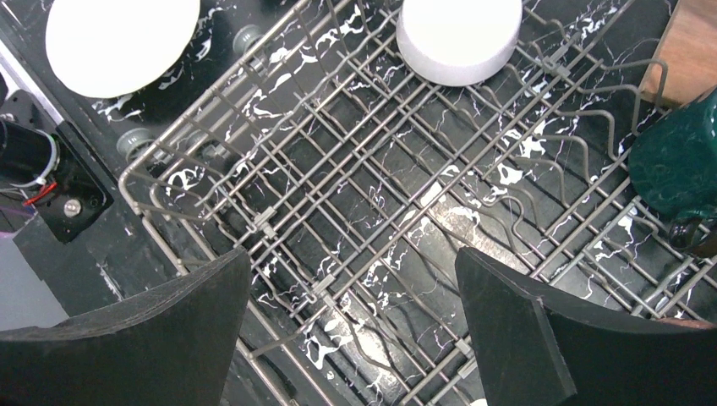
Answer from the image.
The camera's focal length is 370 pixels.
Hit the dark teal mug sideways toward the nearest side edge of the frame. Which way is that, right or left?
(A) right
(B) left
(A)
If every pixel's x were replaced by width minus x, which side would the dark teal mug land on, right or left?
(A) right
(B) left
(B)
